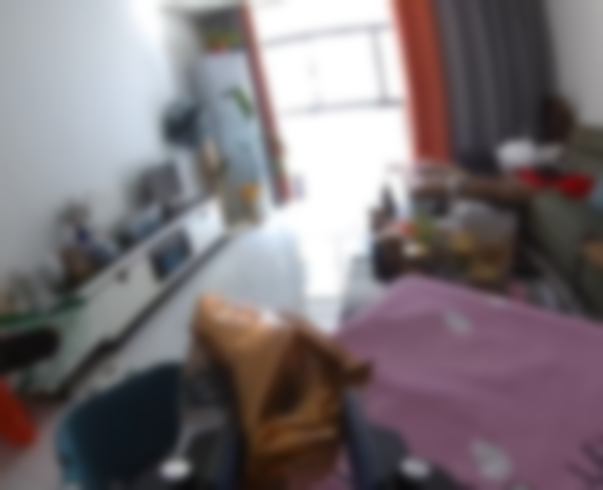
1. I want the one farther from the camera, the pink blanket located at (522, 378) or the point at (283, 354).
It would be the pink blanket located at (522, 378).
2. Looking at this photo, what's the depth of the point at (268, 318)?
Roughly 0.12m from the viewpoint.
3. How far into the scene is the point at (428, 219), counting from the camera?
It's roughly 1.10m from the lens.
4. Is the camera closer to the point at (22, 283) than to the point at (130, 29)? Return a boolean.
True
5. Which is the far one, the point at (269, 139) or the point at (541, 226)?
It would be the point at (269, 139).
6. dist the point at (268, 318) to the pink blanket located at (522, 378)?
~0.24m
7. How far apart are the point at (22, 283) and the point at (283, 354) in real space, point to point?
~1.81m
